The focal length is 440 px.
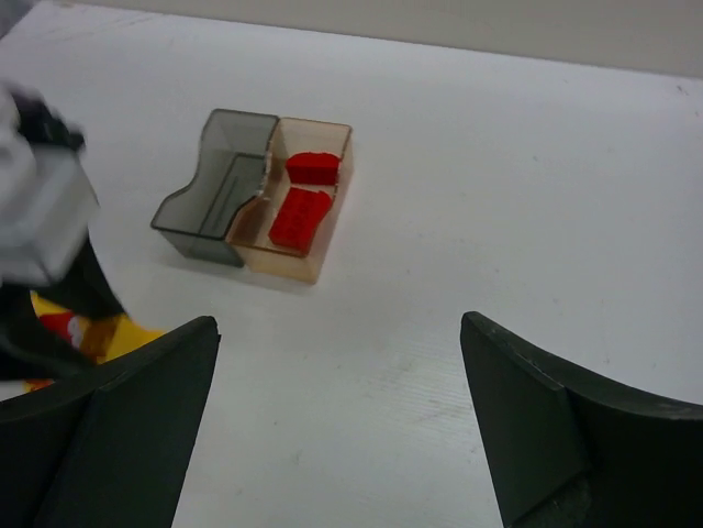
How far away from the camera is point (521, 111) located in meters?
0.519

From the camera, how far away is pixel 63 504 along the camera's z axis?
7.1 cm

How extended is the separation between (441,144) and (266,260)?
9.83 inches

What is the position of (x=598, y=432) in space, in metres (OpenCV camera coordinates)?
(0.037, 0.025, 0.066)

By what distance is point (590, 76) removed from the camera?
1.758 feet

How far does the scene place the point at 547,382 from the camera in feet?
0.280

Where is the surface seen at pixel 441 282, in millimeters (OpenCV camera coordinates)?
(85, 15, 426)

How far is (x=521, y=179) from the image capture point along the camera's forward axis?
47.3 cm

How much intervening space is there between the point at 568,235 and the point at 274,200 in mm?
308

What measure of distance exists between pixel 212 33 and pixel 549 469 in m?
0.725

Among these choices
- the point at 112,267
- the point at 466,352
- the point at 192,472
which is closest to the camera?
the point at 466,352

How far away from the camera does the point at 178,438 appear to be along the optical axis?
116 mm

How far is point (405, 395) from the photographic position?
1.242 feet

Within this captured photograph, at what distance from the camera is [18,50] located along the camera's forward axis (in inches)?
26.21

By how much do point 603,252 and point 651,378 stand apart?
0.125 meters

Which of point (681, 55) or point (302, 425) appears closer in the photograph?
point (302, 425)

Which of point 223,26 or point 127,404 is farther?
point 223,26
